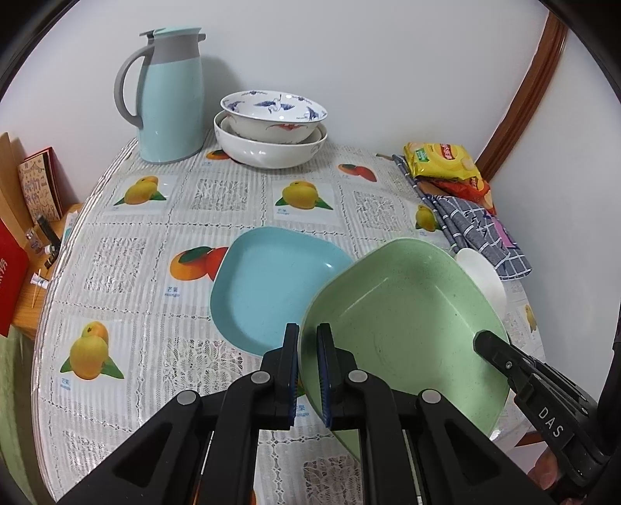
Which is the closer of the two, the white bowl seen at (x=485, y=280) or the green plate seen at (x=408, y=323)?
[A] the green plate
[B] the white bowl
[A] the green plate
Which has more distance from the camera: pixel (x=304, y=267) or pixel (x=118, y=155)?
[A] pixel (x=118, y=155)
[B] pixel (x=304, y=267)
[A] pixel (x=118, y=155)
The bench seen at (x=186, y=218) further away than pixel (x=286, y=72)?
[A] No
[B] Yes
[A] No
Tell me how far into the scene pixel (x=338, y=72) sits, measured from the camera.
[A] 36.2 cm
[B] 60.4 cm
[A] 36.2 cm
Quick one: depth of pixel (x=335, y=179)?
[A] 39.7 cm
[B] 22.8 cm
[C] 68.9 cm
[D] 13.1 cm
[A] 39.7 cm
